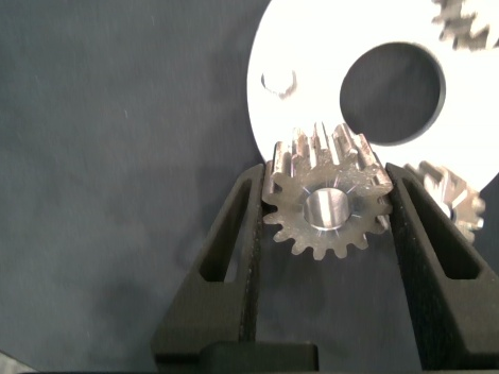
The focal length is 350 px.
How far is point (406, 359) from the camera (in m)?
0.23
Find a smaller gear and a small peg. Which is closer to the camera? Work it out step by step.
Smaller gear: at (326, 207), depth ~ 10.8 cm
Small peg: at (281, 82), depth ~ 14.9 cm
Comparison: 10.8 < 14.9
Closer to the camera: smaller gear
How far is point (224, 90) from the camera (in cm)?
17.0
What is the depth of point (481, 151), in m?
0.17
